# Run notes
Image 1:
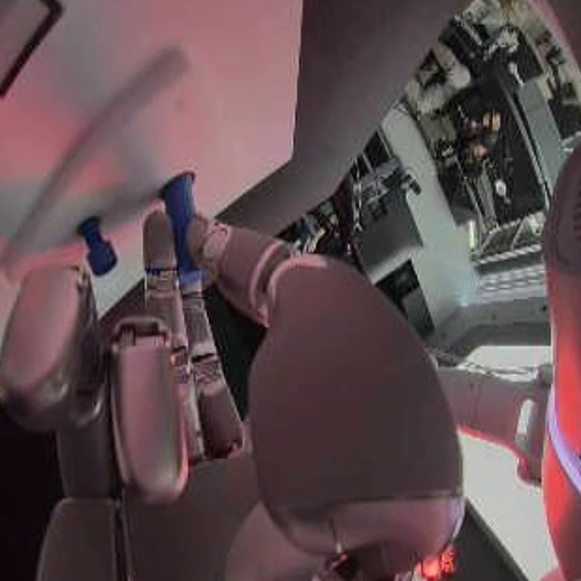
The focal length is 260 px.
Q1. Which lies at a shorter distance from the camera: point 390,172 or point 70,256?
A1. point 70,256

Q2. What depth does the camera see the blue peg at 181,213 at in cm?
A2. 11.5 cm

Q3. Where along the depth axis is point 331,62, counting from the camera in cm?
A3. 13.6 cm

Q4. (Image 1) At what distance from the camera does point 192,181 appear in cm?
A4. 13.5 cm

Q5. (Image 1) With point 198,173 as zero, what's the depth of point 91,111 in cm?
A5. -8.3 cm

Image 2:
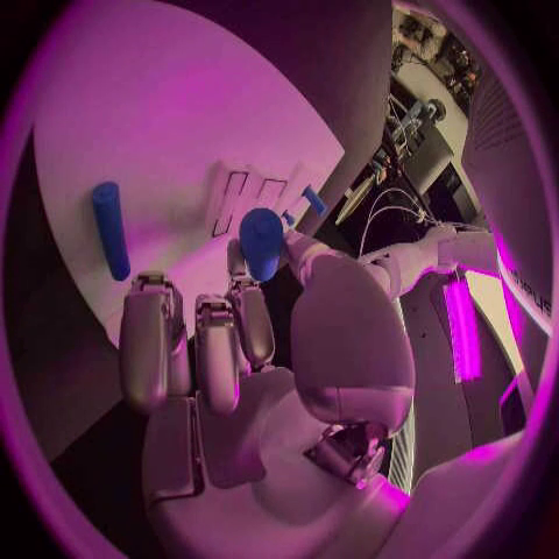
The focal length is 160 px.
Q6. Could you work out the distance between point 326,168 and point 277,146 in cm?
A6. 16.8 cm

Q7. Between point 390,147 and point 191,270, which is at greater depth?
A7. point 390,147

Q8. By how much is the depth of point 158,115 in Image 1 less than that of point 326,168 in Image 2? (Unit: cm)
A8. 17.6 cm

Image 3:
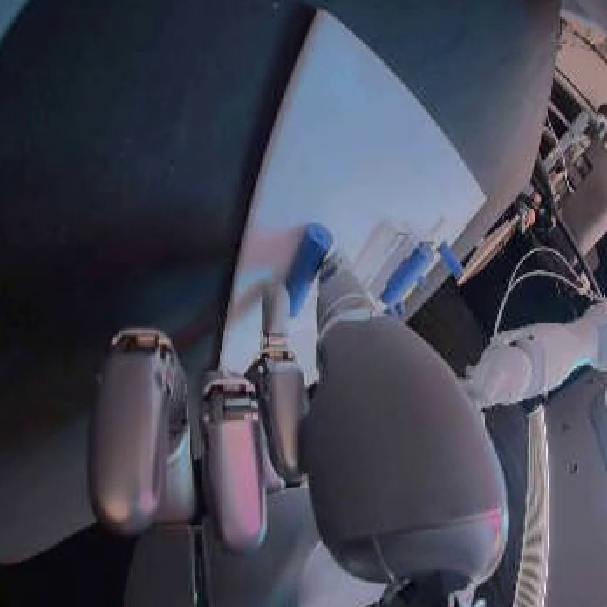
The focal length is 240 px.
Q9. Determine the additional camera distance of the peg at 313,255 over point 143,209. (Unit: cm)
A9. 4.5 cm

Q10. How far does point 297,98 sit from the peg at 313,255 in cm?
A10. 5.8 cm

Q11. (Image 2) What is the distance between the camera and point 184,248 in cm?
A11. 13.2 cm

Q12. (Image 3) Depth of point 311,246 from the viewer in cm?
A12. 11.4 cm

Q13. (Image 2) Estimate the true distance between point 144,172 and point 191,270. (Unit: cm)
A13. 11.3 cm

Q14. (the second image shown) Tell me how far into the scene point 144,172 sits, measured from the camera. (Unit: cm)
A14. 6.1 cm

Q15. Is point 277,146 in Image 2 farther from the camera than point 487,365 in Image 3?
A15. no

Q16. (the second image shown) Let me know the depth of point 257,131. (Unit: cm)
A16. 10.3 cm

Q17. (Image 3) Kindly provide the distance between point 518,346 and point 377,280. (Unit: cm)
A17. 33.5 cm

